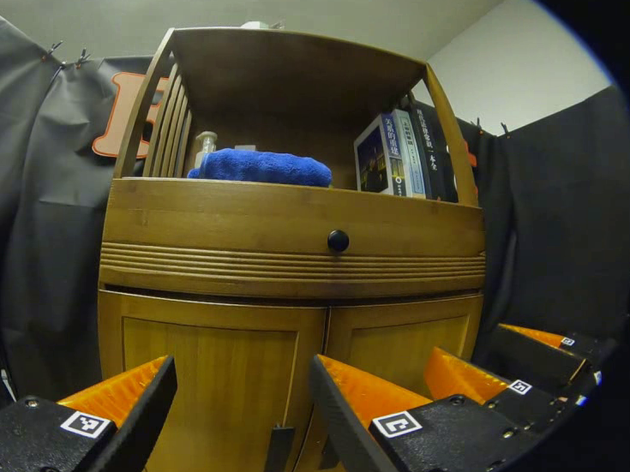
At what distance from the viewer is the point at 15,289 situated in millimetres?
305

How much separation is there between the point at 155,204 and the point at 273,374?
0.864 ft

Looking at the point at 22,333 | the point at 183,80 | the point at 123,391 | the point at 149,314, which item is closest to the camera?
the point at 123,391

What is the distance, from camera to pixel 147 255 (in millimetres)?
254

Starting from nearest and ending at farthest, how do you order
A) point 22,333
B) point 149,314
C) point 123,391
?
point 123,391 → point 149,314 → point 22,333

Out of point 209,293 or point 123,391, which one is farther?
point 209,293

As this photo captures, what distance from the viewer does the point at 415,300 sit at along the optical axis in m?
0.338

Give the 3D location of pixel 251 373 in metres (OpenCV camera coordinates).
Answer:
(-0.063, 0.180, 0.274)

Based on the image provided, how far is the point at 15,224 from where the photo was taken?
32.4 centimetres

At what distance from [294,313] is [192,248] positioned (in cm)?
13.6

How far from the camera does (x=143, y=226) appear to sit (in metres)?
0.257

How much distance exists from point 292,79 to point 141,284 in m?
0.611

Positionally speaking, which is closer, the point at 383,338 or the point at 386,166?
the point at 383,338

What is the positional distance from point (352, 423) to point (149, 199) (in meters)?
0.302

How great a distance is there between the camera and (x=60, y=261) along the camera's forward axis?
415mm

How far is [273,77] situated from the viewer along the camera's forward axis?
1.844 feet

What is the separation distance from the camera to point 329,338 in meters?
0.302

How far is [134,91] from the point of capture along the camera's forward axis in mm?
580

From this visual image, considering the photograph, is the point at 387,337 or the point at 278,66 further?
the point at 278,66

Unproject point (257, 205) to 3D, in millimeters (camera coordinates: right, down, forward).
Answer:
(-63, -39, 297)

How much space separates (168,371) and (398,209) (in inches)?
12.53

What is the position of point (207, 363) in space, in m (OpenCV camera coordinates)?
(-0.112, 0.165, 0.260)

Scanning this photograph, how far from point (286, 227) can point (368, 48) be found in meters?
0.501
